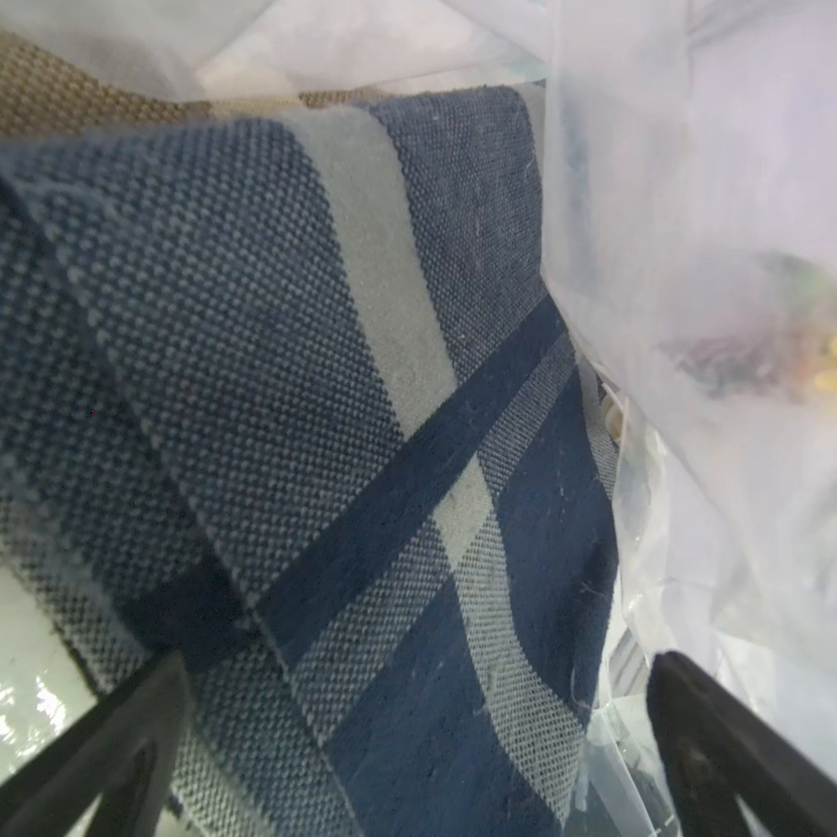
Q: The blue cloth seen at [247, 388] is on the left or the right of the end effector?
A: left
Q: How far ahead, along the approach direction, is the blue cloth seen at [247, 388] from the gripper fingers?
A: approx. 1.1 inches
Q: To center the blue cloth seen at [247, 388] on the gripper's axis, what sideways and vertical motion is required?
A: left by 1.5 inches / up by 1.9 inches
